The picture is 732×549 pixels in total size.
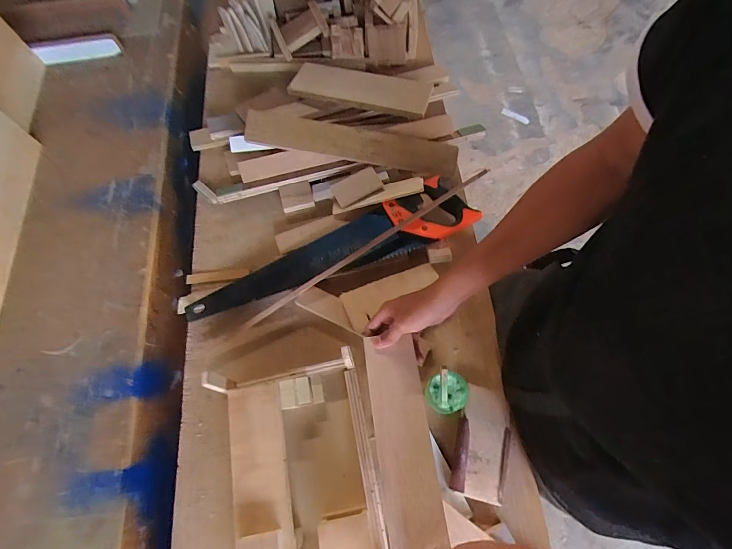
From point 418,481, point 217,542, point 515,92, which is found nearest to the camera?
point 418,481

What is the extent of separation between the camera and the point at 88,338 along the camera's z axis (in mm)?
623

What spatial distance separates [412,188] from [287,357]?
37.1 cm

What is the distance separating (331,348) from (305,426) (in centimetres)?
12.9

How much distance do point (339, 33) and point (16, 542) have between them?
101.7 centimetres

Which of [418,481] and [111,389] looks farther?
[111,389]

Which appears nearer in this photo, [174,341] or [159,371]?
[159,371]

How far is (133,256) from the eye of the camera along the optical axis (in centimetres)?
67.6

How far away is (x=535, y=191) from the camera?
44.1 centimetres

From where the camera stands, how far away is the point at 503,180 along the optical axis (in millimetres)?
1620

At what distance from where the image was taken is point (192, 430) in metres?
0.573

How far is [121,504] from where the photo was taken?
54.0 centimetres

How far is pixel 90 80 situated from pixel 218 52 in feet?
0.937

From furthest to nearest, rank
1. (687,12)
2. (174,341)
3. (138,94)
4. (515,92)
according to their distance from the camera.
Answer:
(515,92)
(138,94)
(174,341)
(687,12)

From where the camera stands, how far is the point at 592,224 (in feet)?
1.405

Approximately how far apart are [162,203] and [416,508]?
2.246 ft

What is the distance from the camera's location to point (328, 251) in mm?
649

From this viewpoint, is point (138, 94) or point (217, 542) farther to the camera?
point (138, 94)

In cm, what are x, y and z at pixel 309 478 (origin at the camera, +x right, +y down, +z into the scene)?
(-8.2, 29.7, 53.8)

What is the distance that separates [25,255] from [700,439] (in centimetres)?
96.4

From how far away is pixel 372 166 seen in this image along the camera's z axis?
2.326 feet

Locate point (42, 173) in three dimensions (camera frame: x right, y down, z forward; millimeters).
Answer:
(-646, -201, 738)

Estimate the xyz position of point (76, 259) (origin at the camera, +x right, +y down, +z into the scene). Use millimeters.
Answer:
(-525, -27, 669)
